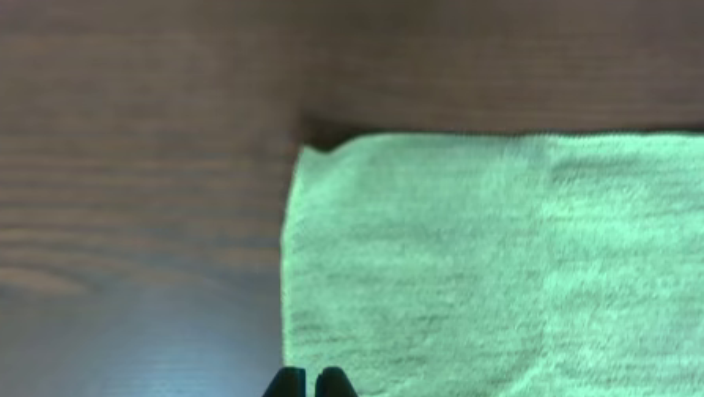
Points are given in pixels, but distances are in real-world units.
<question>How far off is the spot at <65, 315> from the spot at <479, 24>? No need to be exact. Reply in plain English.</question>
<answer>A straight line from the spot at <479, 24> to the spot at <65, 315> would be 0.28 meters long.</answer>
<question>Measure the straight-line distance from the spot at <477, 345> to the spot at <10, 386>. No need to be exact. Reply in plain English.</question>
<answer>The estimated distance from the spot at <10, 386> to the spot at <477, 345> is 0.26 meters.</answer>
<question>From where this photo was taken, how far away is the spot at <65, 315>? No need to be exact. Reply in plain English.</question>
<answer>The spot at <65, 315> is at a depth of 0.26 meters.</answer>
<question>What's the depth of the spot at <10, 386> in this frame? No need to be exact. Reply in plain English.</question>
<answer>The camera sees the spot at <10, 386> at a depth of 0.26 meters.</answer>
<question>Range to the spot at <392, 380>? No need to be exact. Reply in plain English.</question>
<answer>Along the camera's viewing axis, the spot at <392, 380> is 0.28 meters out.</answer>
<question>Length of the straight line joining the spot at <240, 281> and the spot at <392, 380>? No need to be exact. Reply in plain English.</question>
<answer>distance from the spot at <240, 281> to the spot at <392, 380> is roughly 0.10 meters</answer>
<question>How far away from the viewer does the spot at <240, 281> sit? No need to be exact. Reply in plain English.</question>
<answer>Looking through the camera, the spot at <240, 281> is about 0.28 meters away.</answer>
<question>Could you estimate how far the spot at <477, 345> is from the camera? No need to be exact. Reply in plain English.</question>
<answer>From the viewpoint of this photo, the spot at <477, 345> is 0.29 meters away.</answer>
